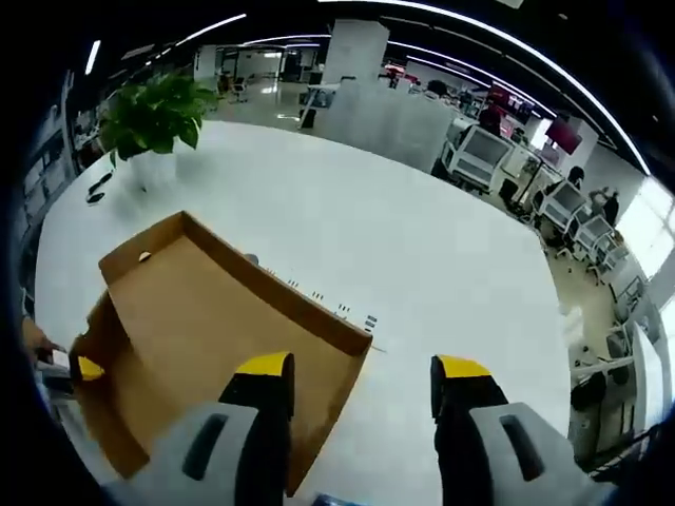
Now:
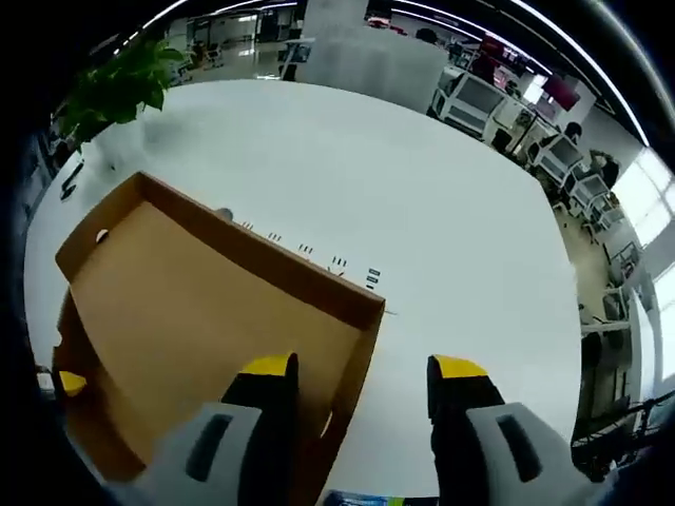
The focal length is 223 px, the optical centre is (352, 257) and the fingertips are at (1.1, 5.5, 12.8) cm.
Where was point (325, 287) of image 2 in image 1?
[325, 322]
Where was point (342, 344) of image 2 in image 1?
[335, 366]
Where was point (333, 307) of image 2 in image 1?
[331, 338]
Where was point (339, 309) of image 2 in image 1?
[335, 340]
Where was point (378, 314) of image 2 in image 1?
[366, 347]
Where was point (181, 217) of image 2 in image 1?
[216, 256]
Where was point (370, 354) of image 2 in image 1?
[356, 376]
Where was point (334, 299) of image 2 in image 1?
[332, 332]
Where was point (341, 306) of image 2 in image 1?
[337, 338]
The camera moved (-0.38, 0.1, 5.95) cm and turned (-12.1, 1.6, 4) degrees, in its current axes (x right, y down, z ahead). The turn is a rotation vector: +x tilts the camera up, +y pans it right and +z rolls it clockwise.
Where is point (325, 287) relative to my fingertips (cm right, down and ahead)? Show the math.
Match in image 1: (325, 322)
Lens distortion: too large to triangulate
Depth ≈ 14.5 cm
Right of the camera = (x - centre x) × depth / focal length = (325 - 352) × 14.5 / 223 = -1.8 cm
Down from the camera = (y - centre y) × depth / focal length = (287 - 257) × 14.5 / 223 = 2.0 cm
Offset = (right, down, depth) - fingertips = (-1.8, 2.0, 14.5) - (1.1, 5.5, 12.8) = (-2.9, -3.5, 1.7) cm
Between the fingers? no
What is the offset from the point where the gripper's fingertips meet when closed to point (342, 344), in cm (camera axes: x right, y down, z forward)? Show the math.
Match in image 1: (335, 366)
Lens distortion: too large to triangulate
Depth ≈ 14.4 cm
Right of the camera ≈ -0.7 cm
Down from the camera ≈ 6.0 cm
Offset = (right, down, depth) - fingertips = (-0.7, 6.0, 14.4) - (1.1, 5.5, 12.8) = (-1.8, 0.5, 1.6) cm
Between the fingers? no
